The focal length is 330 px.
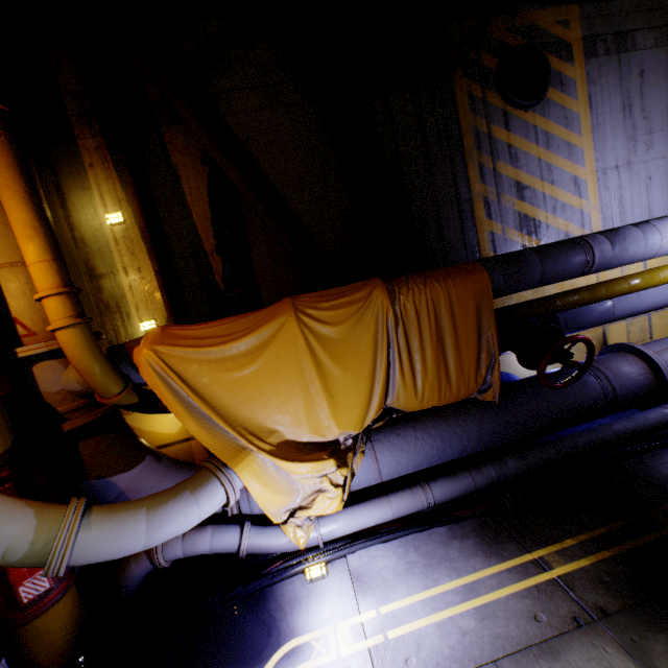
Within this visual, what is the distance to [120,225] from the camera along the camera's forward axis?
420cm

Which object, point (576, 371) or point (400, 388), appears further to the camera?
point (576, 371)

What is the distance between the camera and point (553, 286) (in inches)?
206

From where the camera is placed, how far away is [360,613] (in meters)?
2.63

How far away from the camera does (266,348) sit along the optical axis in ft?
10.9

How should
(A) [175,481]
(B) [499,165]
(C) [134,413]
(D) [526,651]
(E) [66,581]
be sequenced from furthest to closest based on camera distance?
(B) [499,165] → (C) [134,413] → (A) [175,481] → (E) [66,581] → (D) [526,651]

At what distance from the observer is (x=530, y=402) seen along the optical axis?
4.01 meters

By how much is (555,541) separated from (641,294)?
12.4 feet

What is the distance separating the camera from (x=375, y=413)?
3668 mm

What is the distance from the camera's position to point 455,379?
3.86 metres

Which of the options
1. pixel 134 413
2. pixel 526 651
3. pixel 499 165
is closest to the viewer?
pixel 526 651

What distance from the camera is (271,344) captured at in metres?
3.33

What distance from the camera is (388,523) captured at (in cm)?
343

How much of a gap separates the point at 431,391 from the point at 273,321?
1963 mm

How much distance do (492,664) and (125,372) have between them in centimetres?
366

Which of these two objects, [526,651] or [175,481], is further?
[175,481]

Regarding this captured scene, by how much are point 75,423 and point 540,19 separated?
768 cm

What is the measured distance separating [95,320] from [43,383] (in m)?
1.37

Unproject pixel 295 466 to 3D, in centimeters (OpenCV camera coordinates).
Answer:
(-37, 127, 322)

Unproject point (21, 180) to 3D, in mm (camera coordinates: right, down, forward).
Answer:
(-2484, -1223, 2654)

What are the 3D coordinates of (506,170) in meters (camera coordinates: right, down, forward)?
(2.53, -2.40, 4.90)

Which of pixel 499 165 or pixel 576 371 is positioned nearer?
pixel 576 371

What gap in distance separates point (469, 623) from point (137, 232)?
5.16m
